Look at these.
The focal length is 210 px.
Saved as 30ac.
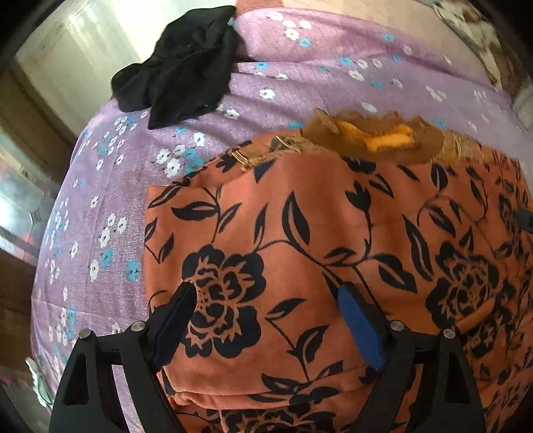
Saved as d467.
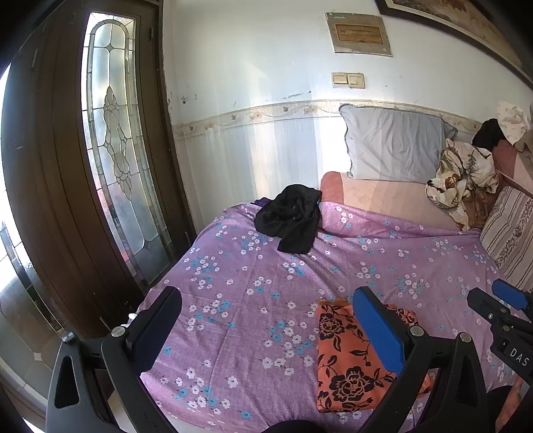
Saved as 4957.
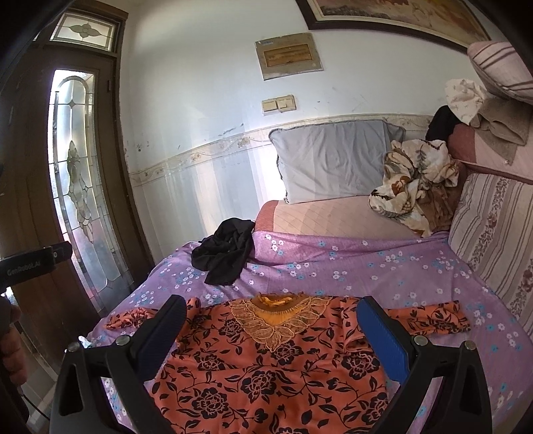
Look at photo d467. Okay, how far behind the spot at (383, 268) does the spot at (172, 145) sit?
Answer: The depth gap between the spot at (383, 268) and the farther spot at (172, 145) is 48.0 cm.
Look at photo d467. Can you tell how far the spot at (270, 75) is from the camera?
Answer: The range from the camera to the spot at (270, 75) is 86.4 cm.
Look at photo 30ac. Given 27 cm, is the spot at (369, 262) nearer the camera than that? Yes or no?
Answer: Yes.
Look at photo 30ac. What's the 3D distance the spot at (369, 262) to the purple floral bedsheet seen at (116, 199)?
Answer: Measured point to point, the spot at (369, 262) and the purple floral bedsheet seen at (116, 199) are 27.9 cm apart.
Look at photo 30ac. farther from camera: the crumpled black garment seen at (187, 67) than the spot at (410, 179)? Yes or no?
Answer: Yes.
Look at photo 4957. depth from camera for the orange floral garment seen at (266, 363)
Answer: Relative to the camera, the orange floral garment seen at (266, 363) sits at a depth of 36.6 cm.
